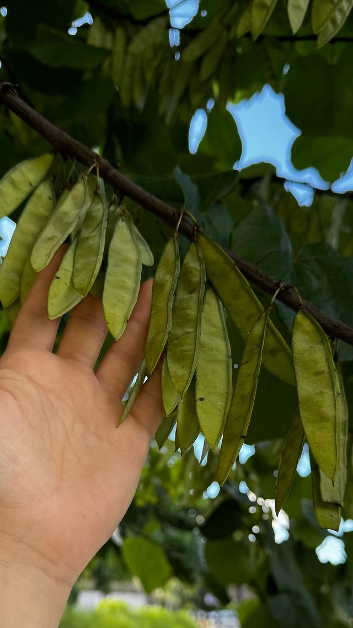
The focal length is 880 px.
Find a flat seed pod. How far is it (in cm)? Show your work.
Position in the image: (242, 399)
Edge pixels: (222, 485), (267, 310)
Span in the image = sqrt((267 - 222)^2 + (485 - 310)^2) = 181 px
Physical span: about 10.3 cm
Distance from the camera = focal length * physical span / span in the image = 880 * 10.3 / 181 = 50.1 cm
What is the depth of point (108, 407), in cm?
58.0
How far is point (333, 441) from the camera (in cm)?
49.3
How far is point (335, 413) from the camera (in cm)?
49.6
